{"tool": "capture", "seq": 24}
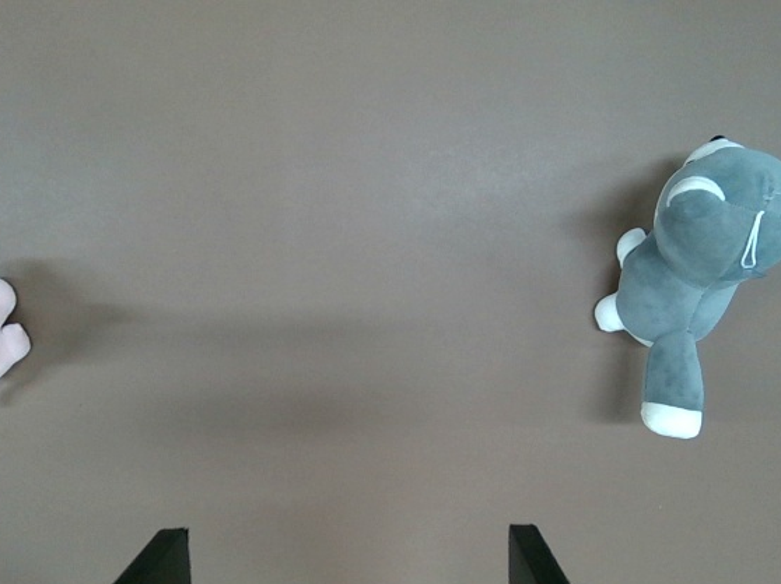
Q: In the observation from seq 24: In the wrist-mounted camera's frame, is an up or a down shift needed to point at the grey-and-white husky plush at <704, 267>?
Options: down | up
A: up
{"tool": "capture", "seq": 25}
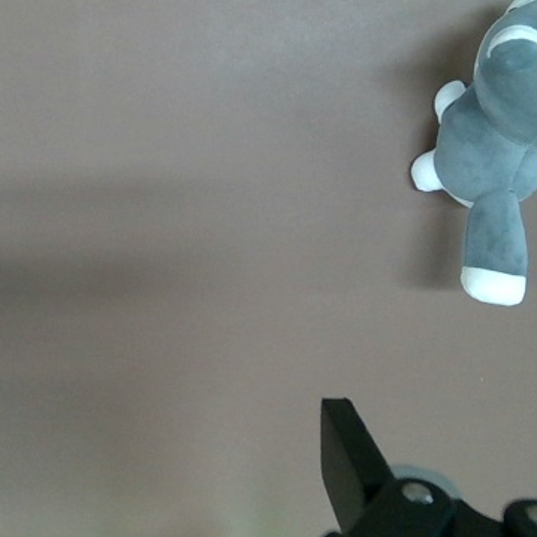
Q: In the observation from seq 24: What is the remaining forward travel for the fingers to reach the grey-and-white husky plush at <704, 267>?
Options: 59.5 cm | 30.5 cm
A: 30.5 cm
